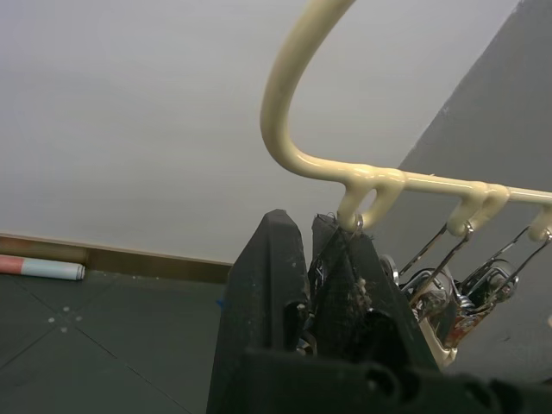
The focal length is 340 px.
1. Out of the spot at [278, 294] and the spot at [346, 226], which one is the farther away?
The spot at [346, 226]
2. Give me the depth of the spot at [406, 156]. (Unit: millimetres) A rough figure will do.
836 millimeters
3. Please tell me the depth of the spot at [492, 124] as seen from the camera. (Unit: millimetres) A rough figure will do.
683 millimeters
4. Is the spot at [344, 235] farther from the camera than the spot at [429, 58], or is it the other way around?
The spot at [429, 58]
5. Any idea how far the spot at [492, 124] is from the spot at [406, 156] (millimetres)? A rough figure will do.
198 millimeters
6. What distance is there between the spot at [344, 235] and the spot at [278, 294] (millimetres)? A rough figure will do.
26 millimeters
7. how far away is the spot at [429, 147] from the camera in this shot
(Unit: millimetres) A rough figure will do.
792 millimeters
